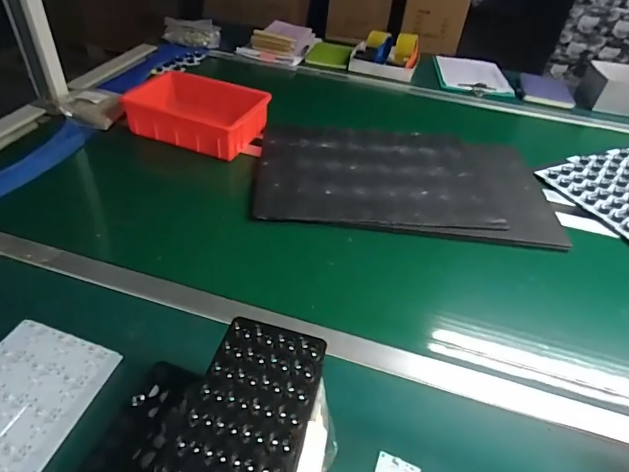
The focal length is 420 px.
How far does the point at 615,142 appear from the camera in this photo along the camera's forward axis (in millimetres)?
1354

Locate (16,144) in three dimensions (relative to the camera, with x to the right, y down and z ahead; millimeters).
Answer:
(-711, -218, 974)

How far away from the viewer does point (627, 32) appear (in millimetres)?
2086

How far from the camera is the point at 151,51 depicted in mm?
1355

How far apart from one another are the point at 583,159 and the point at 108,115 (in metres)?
1.125

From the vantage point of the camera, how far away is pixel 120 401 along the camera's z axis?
0.507m

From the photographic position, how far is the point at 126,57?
4.278 ft

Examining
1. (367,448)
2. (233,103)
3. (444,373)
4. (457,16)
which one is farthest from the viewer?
(457,16)

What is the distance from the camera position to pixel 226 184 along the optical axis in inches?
37.27

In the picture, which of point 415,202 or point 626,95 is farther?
point 626,95

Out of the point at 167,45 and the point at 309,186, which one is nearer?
the point at 309,186

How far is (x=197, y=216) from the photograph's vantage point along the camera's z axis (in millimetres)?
1009

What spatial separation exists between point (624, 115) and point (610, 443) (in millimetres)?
1199

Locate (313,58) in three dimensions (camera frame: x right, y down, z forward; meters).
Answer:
(-0.006, -0.576, 1.370)

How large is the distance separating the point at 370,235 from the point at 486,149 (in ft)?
1.477

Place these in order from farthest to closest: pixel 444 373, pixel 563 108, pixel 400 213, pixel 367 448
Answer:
pixel 563 108 > pixel 400 213 > pixel 444 373 > pixel 367 448

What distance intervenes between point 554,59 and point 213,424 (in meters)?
2.561

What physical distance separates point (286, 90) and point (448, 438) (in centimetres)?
124.6

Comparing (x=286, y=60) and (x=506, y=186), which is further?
(x=286, y=60)

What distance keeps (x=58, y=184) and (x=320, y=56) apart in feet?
2.893

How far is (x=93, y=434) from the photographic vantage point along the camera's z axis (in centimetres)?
47.8

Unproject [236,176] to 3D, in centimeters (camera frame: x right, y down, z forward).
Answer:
(-17.5, -13.4, 93.8)

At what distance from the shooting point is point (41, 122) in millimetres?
1023
